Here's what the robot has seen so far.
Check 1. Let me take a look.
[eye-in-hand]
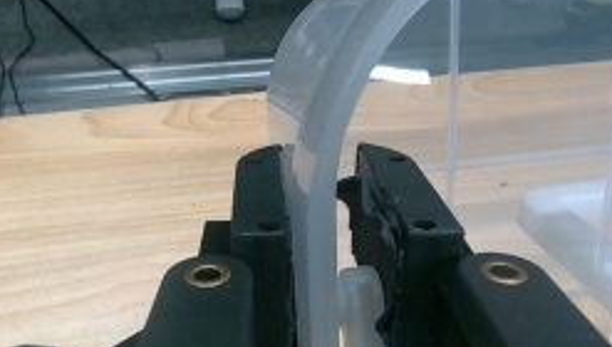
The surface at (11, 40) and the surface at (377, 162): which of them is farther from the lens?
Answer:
the surface at (11, 40)
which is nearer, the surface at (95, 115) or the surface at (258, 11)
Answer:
the surface at (95, 115)
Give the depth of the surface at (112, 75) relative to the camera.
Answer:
123.7 cm
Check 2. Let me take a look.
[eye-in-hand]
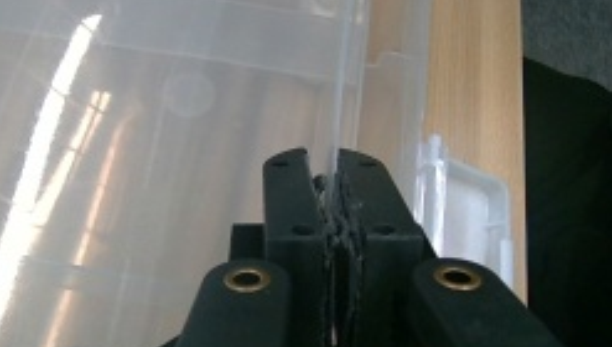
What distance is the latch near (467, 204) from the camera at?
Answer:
20.5 cm
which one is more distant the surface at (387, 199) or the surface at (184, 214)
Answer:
the surface at (184, 214)
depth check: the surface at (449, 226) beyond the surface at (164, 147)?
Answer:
no
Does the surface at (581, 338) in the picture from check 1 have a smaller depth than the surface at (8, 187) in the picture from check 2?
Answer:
yes
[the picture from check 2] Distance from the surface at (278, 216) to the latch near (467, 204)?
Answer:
13.2 cm
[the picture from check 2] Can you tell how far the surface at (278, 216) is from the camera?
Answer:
9.1 cm
